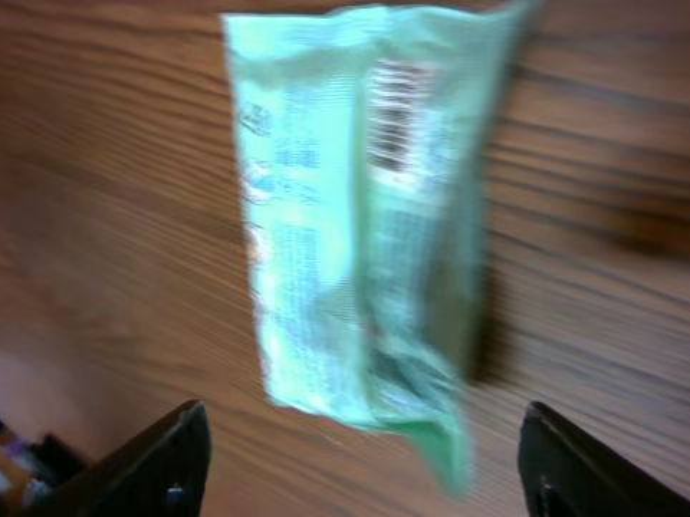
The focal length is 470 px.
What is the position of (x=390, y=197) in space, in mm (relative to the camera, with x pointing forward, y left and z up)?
(124, -12, 16)

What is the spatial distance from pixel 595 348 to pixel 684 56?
7.2cm

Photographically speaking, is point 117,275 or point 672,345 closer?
point 672,345

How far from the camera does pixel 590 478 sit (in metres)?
0.065

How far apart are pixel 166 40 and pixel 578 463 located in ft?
0.585

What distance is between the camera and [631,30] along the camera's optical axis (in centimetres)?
9.3

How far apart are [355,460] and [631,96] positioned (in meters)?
0.167

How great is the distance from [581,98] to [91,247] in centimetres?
24.9

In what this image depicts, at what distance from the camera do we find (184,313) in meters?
0.231

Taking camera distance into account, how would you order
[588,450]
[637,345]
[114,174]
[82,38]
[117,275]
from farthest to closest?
[117,275] → [114,174] → [82,38] → [637,345] → [588,450]

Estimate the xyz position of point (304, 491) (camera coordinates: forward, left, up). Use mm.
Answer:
(232, 20, -116)

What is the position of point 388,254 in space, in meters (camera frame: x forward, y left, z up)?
(0.132, -0.013, 0.001)

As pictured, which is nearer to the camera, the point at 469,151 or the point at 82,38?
the point at 469,151

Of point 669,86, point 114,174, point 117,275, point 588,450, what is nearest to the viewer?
point 588,450

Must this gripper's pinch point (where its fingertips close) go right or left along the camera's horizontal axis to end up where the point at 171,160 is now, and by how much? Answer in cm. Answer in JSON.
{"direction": "left", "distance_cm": 7.4}

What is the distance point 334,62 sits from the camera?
123 mm

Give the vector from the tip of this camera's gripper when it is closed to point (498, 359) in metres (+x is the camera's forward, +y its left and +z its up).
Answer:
(0.046, -0.044, 0.003)

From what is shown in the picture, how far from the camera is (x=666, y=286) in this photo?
0.107 metres

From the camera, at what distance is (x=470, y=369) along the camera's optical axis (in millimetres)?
148

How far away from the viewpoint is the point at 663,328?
11.1cm

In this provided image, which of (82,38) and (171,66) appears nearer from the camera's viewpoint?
(171,66)

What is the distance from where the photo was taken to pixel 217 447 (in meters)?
0.265

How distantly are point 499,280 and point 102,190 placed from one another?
0.636 ft

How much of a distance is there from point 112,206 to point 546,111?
202mm

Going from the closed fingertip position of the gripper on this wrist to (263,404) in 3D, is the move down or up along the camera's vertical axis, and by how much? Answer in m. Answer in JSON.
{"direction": "down", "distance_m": 0.035}

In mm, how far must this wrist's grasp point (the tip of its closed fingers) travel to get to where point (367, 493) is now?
128

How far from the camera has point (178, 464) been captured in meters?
0.081
